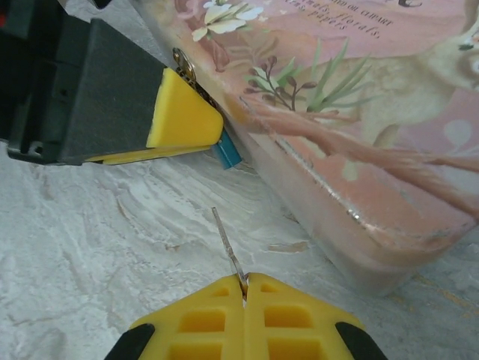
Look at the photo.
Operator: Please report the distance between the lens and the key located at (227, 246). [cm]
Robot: 18.7 cm from the camera.
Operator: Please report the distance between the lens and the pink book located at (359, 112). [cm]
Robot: 9.1 cm from the camera.
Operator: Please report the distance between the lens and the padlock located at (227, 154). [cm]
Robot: 15.2 cm from the camera.
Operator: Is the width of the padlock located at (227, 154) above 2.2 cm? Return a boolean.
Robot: False
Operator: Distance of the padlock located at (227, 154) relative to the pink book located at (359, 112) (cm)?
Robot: Roughly 7.5 cm.
